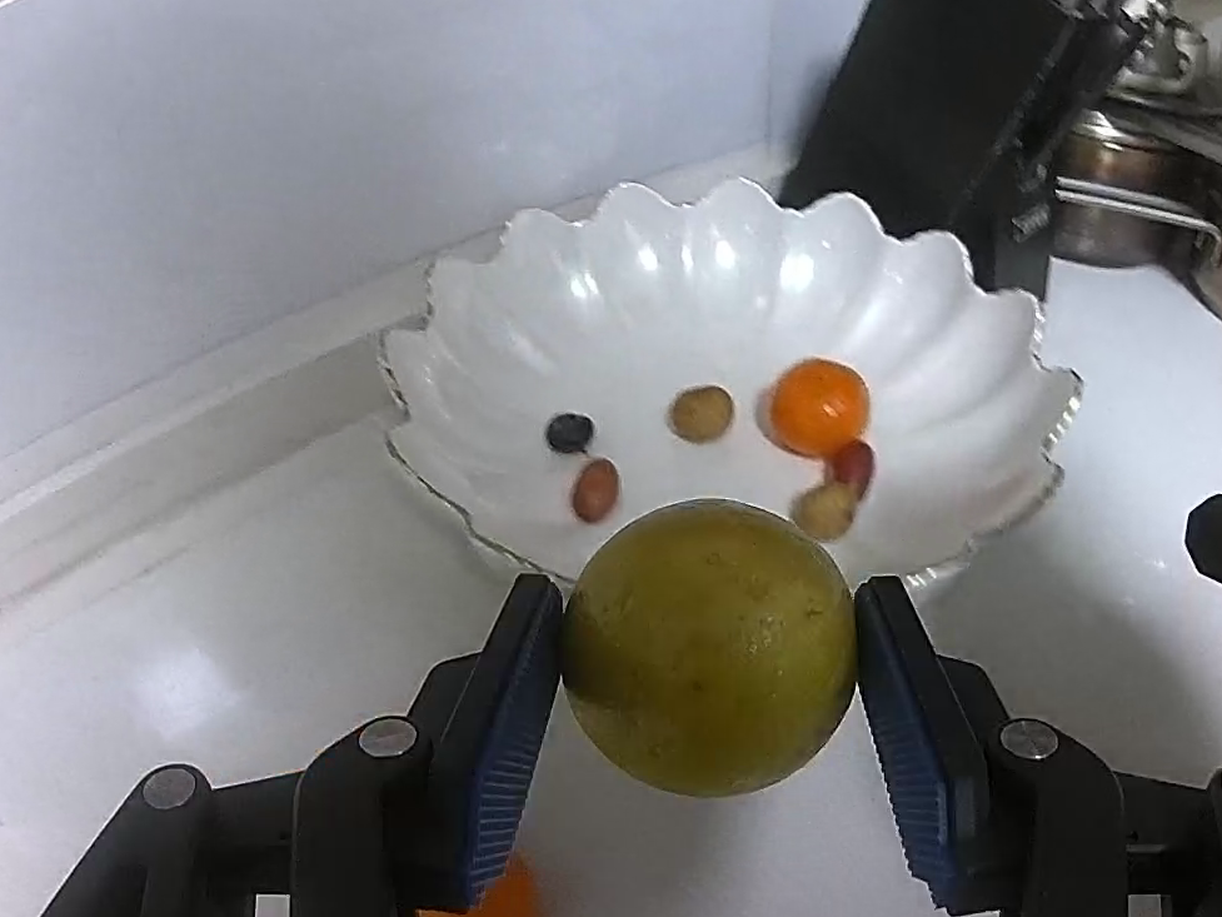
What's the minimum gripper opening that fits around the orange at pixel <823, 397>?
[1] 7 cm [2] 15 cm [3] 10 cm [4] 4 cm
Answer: 4
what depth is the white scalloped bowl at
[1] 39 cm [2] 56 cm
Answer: 1
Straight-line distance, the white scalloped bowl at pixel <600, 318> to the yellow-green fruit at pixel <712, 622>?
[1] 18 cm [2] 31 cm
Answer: 2
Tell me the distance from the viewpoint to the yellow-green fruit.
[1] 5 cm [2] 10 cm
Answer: 2
